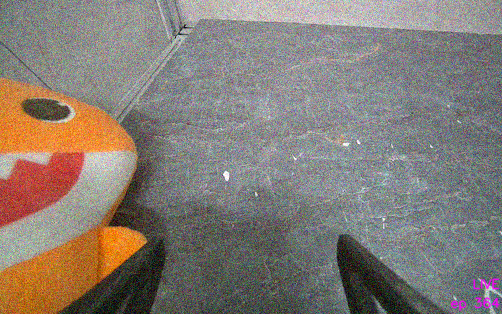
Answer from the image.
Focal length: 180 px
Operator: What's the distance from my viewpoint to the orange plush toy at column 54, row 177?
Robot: About 9.7 cm.
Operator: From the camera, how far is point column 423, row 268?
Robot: It's 12.7 cm away.
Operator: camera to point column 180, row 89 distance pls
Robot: Maybe 25.0 cm.
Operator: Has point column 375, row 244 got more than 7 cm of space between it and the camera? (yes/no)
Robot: Yes
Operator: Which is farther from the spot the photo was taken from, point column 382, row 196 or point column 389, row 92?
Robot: Point column 389, row 92 is further.
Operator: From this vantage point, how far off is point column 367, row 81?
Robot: That's 24.2 cm.
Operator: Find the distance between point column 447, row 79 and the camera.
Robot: Looks like 24.0 cm.
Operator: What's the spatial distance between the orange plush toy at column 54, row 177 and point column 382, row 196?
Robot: My estimate is 23.5 cm.
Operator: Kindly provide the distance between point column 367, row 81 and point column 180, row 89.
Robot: It's about 26.2 cm.
